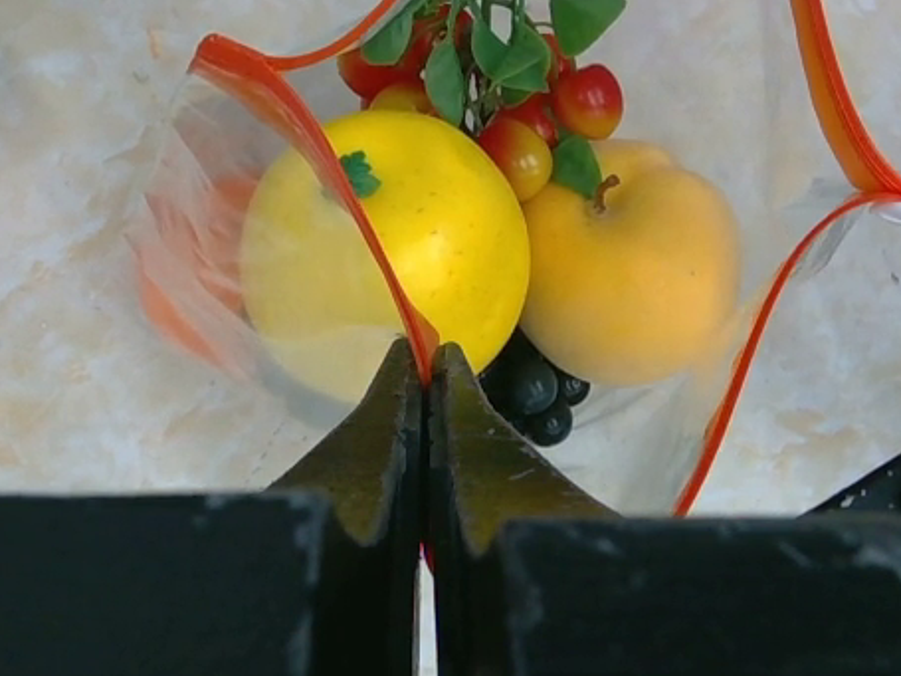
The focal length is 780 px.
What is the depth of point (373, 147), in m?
0.188
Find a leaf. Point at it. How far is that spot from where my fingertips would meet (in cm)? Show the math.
Where the fingertips would meet: pixel (430, 362), depth ≈ 14.9 cm
Leaf: pixel (585, 14), depth ≈ 20.5 cm
Forward = object depth - fingertip depth = 20.5 - 14.9 = 5.6 cm
Right of the fingertips ≈ 4.1 cm
Down from the fingertips ≈ -8.5 cm
Total distance = sqrt(forward^2 + right^2 + down^2) = sqrt(5.6^2 + 4.1^2 + (-8.5)^2) = 11.0 cm
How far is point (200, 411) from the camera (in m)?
0.349
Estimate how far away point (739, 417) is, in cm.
40.7
